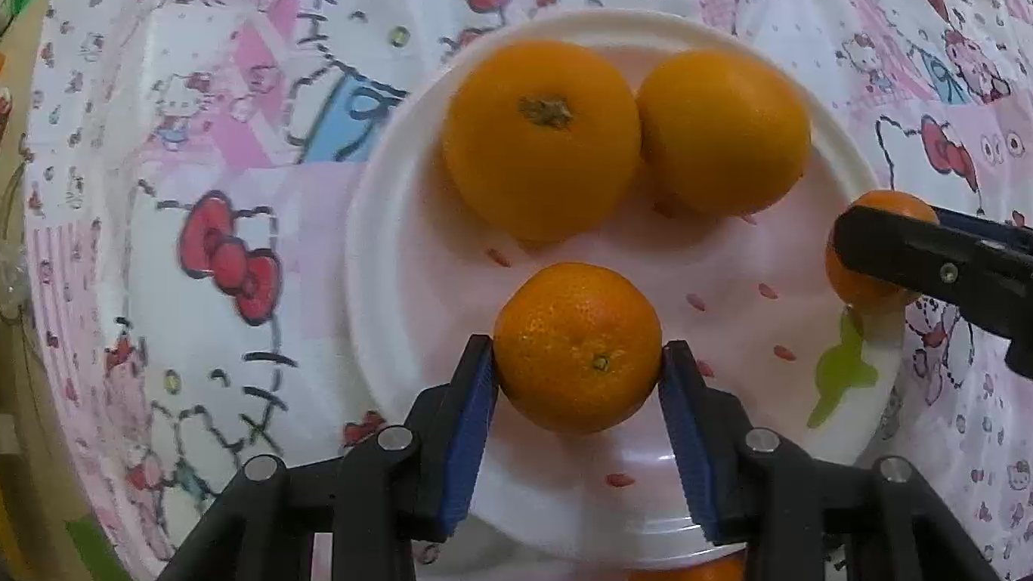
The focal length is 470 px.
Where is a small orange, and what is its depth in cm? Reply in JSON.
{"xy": [578, 346], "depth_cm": 10.5}
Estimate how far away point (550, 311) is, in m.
0.107
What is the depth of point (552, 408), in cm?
10.5
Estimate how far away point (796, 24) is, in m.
0.205
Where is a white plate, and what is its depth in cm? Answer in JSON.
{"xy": [393, 233], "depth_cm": 13.5}
